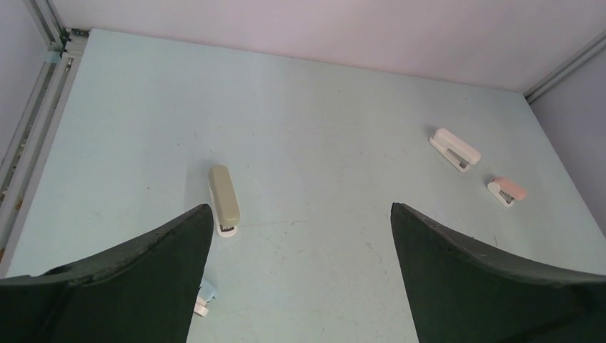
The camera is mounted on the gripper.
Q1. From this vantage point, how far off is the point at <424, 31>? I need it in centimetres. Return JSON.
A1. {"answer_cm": 67.5}

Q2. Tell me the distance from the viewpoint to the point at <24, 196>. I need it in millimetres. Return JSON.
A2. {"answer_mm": 438}

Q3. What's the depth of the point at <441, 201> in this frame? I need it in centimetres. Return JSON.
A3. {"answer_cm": 61.8}

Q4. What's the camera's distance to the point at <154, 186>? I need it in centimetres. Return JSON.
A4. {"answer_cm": 47.5}

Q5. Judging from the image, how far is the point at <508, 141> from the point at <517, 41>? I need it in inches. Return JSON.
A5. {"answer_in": 9.5}

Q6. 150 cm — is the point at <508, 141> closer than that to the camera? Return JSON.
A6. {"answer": true}

